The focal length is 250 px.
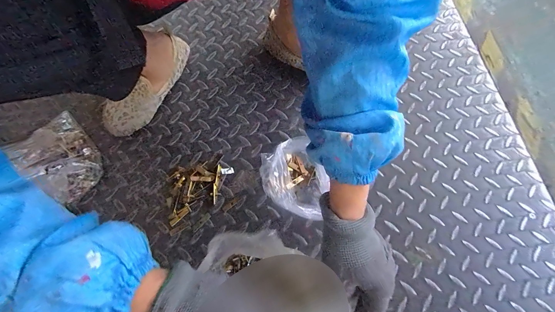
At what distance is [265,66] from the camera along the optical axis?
0.542m

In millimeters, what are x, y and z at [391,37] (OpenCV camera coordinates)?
(86, -89, 185)

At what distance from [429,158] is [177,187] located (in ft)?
1.558

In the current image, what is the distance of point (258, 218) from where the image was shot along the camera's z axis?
0.437 m

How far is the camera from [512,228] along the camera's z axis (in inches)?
16.53

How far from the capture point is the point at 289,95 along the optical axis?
51.7 cm

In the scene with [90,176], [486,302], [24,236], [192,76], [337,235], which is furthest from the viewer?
[192,76]

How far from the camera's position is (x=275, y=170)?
16.13 inches

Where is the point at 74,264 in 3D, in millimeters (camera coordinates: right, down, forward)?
(-148, 79, 180)

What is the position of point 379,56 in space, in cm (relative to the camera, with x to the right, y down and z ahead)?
(8.2, -8.0, 19.8)

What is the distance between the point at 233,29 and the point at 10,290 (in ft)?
1.875

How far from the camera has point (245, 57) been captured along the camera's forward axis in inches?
21.72

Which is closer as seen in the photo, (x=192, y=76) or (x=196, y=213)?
(x=196, y=213)

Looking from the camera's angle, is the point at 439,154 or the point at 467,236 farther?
the point at 439,154

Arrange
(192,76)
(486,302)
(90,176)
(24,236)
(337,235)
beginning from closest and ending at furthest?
(24,236), (337,235), (486,302), (90,176), (192,76)

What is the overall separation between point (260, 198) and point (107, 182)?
11.25 inches

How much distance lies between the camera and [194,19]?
593 millimetres

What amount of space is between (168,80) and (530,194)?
697mm

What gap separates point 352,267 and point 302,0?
25.8 centimetres

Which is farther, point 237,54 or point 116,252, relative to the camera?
point 237,54

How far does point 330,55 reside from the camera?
0.214 metres

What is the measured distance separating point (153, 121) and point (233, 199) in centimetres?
23.5

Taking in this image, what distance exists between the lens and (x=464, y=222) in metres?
0.425
